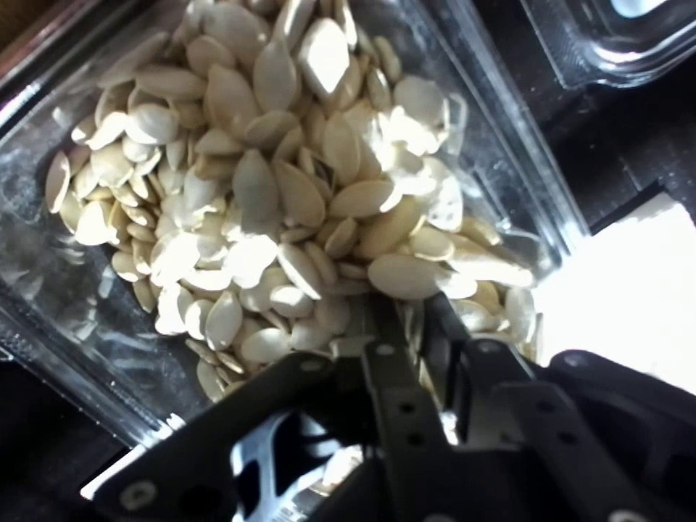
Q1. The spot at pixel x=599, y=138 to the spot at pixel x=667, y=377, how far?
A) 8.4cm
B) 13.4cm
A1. B) 13.4cm

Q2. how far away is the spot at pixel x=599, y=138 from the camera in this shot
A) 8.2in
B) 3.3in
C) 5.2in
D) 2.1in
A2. A) 8.2in

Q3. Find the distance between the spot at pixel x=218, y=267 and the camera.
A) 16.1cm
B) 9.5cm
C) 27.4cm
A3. A) 16.1cm

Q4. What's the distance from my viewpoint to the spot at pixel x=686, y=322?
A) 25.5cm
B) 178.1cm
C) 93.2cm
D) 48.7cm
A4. A) 25.5cm

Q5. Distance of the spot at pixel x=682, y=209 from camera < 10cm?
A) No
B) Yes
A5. A) No

